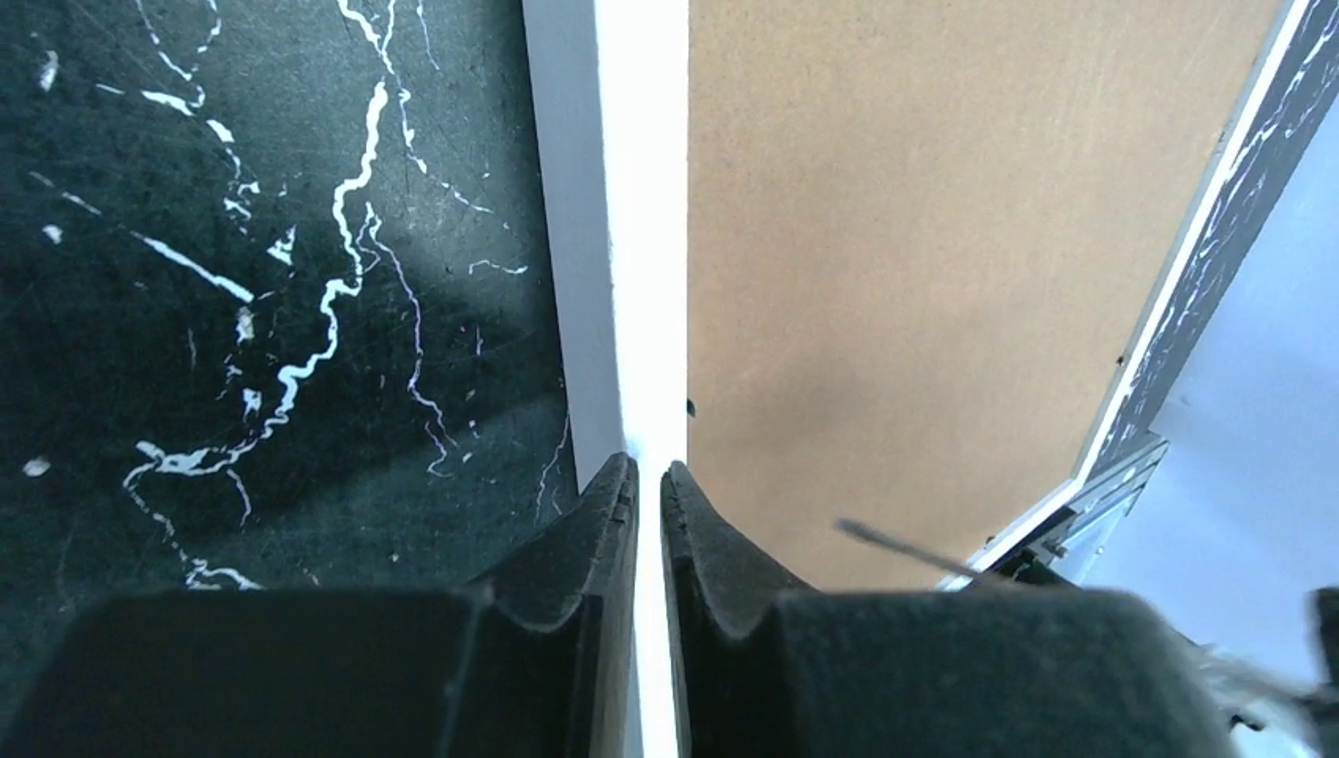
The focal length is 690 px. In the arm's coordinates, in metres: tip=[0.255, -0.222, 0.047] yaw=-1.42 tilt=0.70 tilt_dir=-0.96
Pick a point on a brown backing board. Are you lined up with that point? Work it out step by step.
Brown backing board: pixel (951, 150)
Where the gripper would land if lowered straight down: (598, 425)
Offset right in the image ≈ 0.114 m
Offset up in the image ≈ 0.047 m
Image right, in the arm's axes = (cos(yaw), sin(yaw)) = (cos(-1.42), sin(-1.42)) = (0.150, -0.989)
Image up, in the arm's axes = (-sin(yaw), cos(yaw)) = (0.989, 0.150)
Move = offset right × image right + offset up × image up = 0.114 × (0.150, -0.989) + 0.047 × (0.989, 0.150) = (0.064, -0.106) m
Goal = tip + move = (0.255, -0.222) + (0.064, -0.106) = (0.319, -0.328) m
Distance to move = √(0.064² + (-0.106)²) = 0.124 m
Lined up (within 0.02 m)? 0.124 ≥ 0.02, so no
